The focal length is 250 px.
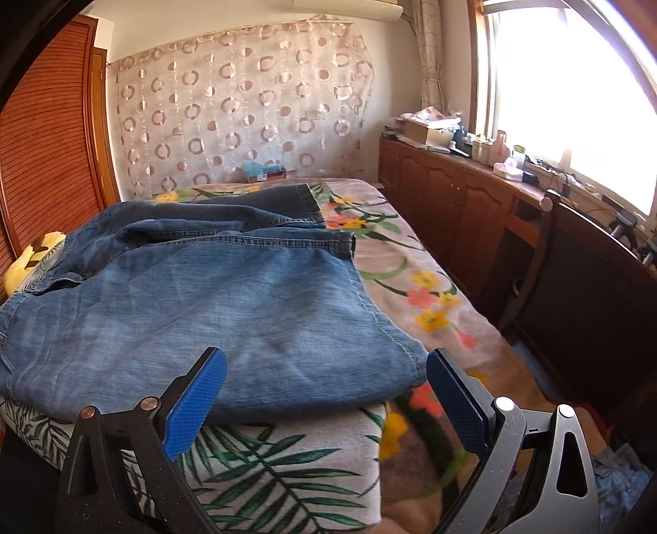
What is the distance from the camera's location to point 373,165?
201.8 cm

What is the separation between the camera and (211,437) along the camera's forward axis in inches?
4.99

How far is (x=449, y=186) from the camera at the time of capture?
1211mm

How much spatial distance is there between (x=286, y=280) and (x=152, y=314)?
0.426ft

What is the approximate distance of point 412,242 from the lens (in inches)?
33.64

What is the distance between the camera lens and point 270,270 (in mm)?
242

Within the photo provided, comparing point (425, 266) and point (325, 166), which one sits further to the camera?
point (325, 166)

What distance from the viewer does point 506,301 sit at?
1071 mm

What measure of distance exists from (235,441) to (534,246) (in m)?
1.087

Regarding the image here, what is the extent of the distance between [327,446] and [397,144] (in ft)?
6.451

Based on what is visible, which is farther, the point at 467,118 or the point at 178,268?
the point at 467,118

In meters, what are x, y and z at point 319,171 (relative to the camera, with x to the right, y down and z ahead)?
(-0.059, -0.931, 1.971)

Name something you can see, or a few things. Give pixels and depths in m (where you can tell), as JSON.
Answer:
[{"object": "floral blanket", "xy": [426, 286], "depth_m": 0.656}, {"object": "wooden cabinet", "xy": [452, 196], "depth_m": 1.205}, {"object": "wooden wardrobe", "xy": [44, 163]}]

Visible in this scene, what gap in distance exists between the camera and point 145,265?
0.732 ft

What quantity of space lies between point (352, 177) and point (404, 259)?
152.6 cm

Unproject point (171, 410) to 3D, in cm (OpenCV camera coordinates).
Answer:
(-5.1, 4.1, 6.4)

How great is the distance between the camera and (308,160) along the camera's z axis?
6.275 feet

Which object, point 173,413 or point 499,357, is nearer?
point 173,413
